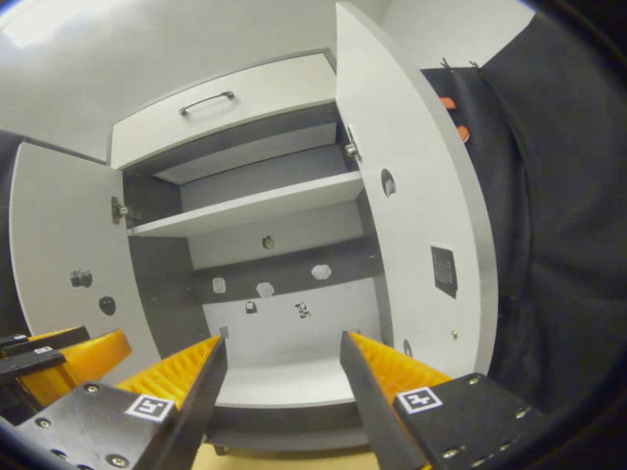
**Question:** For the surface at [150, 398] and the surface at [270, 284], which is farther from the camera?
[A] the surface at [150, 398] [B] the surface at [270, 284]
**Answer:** [B] the surface at [270, 284]

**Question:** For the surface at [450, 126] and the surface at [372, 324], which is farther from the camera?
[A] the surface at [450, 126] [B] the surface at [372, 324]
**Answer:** [B] the surface at [372, 324]

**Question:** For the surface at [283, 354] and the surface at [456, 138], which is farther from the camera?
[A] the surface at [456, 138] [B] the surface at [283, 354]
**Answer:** [B] the surface at [283, 354]

